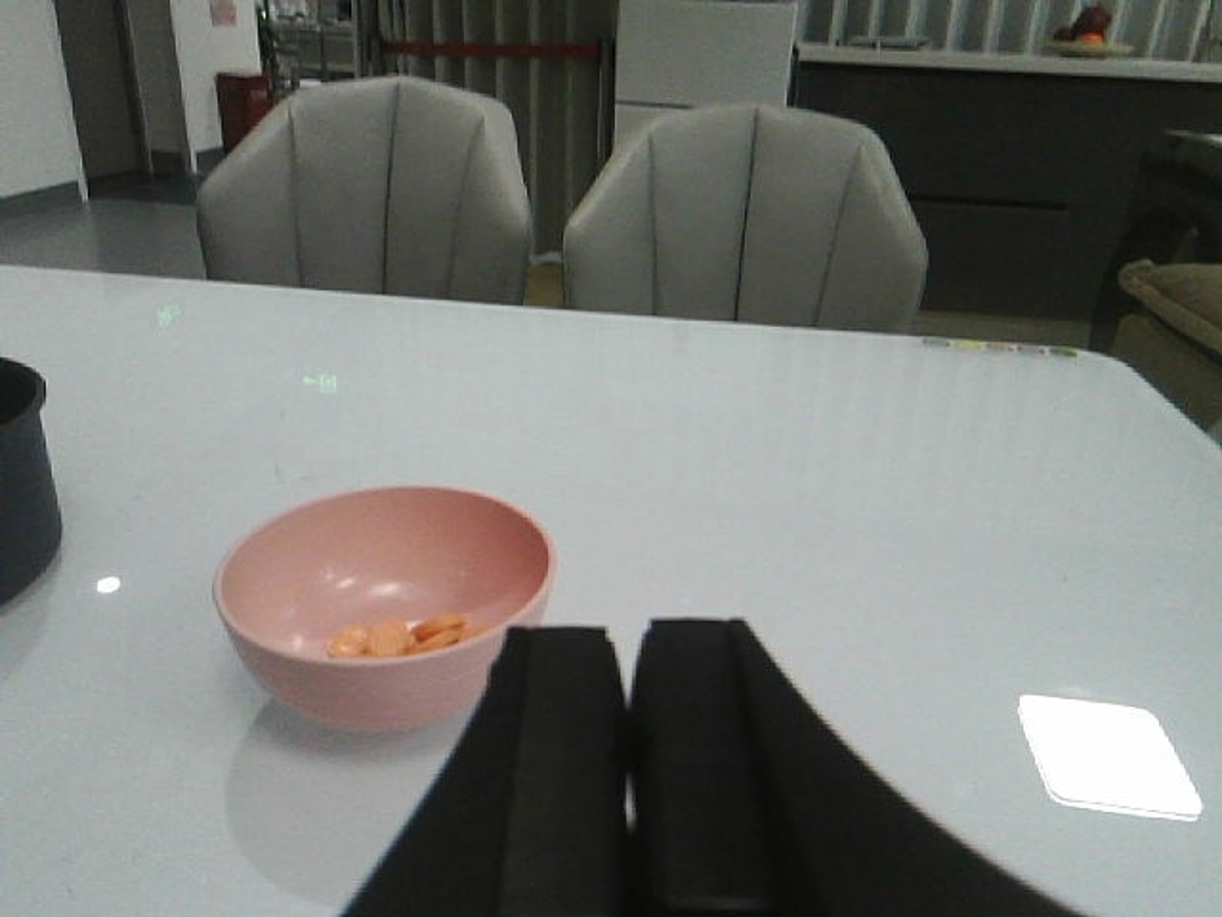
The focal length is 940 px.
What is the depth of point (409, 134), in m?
1.405
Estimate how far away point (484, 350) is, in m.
0.810
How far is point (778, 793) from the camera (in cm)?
7.9
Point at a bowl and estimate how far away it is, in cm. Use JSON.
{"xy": [409, 554], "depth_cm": 44.5}
